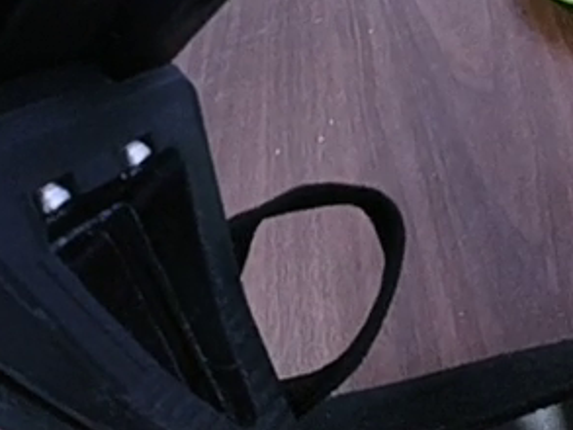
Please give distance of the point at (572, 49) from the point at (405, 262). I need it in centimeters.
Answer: 11.3 cm
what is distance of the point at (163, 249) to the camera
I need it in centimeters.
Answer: 11.8 cm
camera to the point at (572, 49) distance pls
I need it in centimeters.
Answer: 24.6 cm
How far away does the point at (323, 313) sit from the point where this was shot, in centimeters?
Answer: 23.1 cm
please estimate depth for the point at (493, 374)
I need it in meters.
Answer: 0.153 m
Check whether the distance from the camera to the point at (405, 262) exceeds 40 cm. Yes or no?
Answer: No
